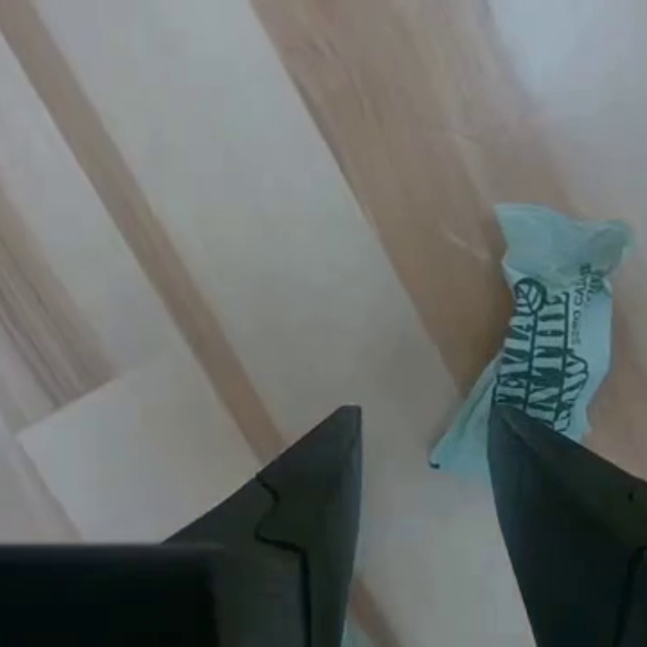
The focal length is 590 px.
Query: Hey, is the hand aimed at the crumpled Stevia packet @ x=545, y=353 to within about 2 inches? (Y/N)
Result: Y
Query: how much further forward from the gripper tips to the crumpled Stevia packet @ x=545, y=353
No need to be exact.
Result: 1 centimeter
